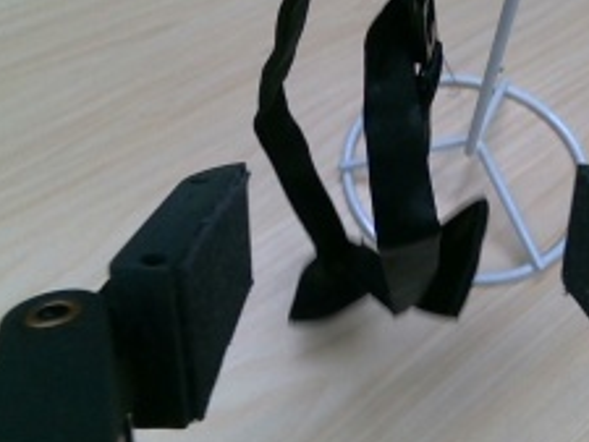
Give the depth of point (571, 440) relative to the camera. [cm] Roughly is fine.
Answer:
24 centimeters.
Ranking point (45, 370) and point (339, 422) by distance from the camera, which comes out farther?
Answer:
Point (339, 422).
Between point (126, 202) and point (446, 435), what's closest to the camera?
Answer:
Point (446, 435).
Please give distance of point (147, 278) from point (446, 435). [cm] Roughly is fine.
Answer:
21 centimeters.
